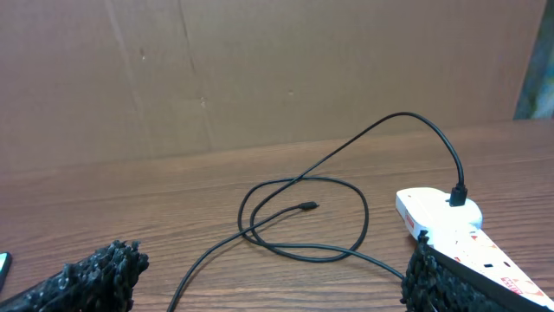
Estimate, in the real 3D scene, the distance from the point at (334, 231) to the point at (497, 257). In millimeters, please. approx. 166 millimeters
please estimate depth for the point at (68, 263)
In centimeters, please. approx. 37.2 centimeters
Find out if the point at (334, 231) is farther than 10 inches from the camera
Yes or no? yes
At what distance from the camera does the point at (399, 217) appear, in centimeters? approx. 37.1 centimeters
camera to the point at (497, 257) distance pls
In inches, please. approx. 10.5 inches
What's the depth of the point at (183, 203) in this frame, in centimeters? approx. 46.7 centimeters
